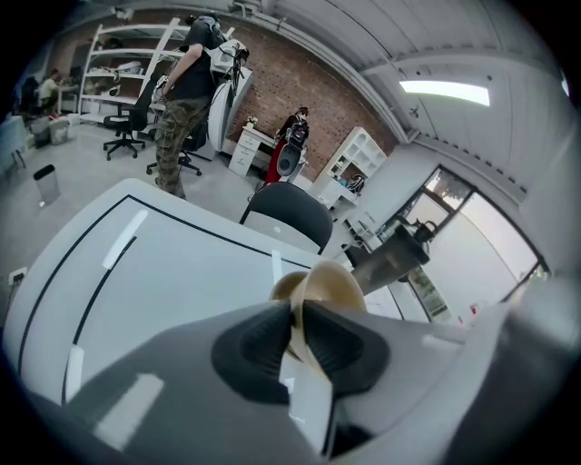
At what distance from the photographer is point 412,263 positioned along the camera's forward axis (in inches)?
7.79

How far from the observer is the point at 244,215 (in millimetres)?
615

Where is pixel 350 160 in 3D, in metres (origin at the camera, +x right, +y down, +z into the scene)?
(1.188, -1.487, 2.560)

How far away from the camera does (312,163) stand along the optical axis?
2.82 meters

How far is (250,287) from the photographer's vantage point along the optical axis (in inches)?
7.41

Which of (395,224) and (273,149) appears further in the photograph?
(395,224)

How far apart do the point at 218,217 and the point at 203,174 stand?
1925 mm

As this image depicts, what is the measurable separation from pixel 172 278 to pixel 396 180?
12.182 ft

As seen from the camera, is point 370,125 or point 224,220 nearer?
point 224,220

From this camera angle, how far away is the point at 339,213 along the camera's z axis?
11.150 ft

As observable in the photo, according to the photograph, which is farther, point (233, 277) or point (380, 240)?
point (380, 240)

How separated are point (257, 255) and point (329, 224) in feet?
1.76

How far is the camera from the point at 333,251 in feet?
7.05

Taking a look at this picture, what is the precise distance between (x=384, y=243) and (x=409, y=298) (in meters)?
2.58

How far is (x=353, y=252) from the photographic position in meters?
1.35

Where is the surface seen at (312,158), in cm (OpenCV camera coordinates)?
(40.6, -157.3, 274.0)

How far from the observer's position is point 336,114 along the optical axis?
7.045 feet

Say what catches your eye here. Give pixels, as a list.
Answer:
- tan bowl [335,284]
